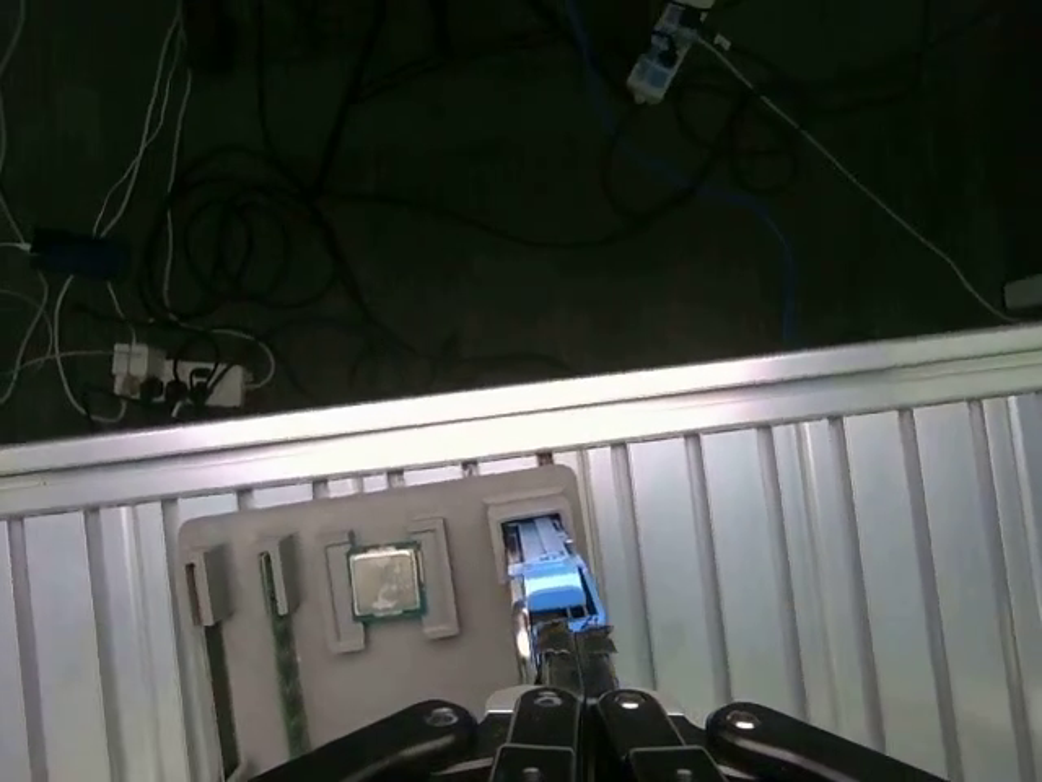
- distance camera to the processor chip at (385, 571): 31.4 centimeters
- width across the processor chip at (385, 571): 3.4 centimeters
